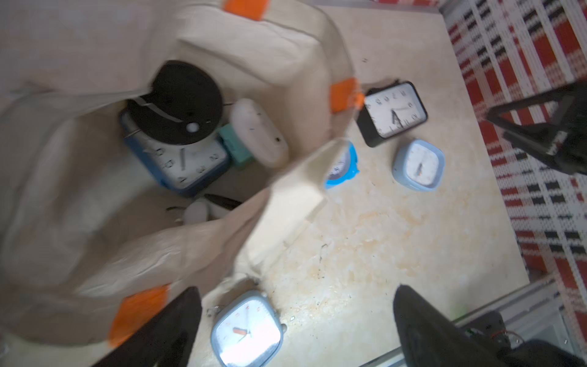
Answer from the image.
the blue-framed clock at 184,168 depth from viewpoint: 32 cm
estimated depth of the spot at pixel 146,192: 30 cm
the spot at pixel 404,160 z distance from camera: 42 cm
closer to camera (the spot at pixel 478,224 vs the spot at pixel 225,309): The spot at pixel 225,309
the spot at pixel 278,322 depth value: 31 cm
